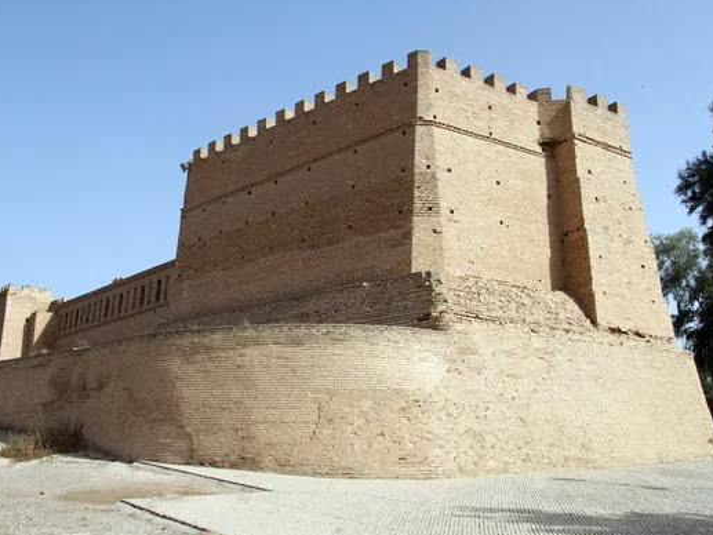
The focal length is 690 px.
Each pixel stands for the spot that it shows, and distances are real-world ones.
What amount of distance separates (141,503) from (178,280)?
43.3 feet

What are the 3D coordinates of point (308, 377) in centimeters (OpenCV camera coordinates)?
(-85, 194, 1222)

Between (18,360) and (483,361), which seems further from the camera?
(18,360)

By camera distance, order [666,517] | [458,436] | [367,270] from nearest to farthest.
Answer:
[666,517]
[458,436]
[367,270]

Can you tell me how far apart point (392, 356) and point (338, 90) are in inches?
363

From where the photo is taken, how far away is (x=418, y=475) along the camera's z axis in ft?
38.3

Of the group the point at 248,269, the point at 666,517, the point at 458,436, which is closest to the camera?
the point at 666,517

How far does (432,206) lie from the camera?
1612 cm

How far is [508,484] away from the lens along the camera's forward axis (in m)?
11.1

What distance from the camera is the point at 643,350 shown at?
16.5 meters

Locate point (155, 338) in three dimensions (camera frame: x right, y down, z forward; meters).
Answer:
(-4.00, 1.41, 13.65)

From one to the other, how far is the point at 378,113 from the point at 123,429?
9.76 m

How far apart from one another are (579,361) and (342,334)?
569 cm

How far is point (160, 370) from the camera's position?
1331 cm

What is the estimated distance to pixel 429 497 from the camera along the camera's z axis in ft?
32.0

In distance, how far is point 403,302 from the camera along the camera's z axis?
48.4 feet

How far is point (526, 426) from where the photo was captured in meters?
13.3

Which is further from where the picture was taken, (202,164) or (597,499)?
(202,164)

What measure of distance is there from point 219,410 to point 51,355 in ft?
21.1

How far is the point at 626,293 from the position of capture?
17.3 m

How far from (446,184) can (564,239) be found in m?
3.63

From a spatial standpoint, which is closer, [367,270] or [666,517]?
[666,517]

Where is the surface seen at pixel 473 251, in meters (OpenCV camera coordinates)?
(2.73, -0.37, 16.25)
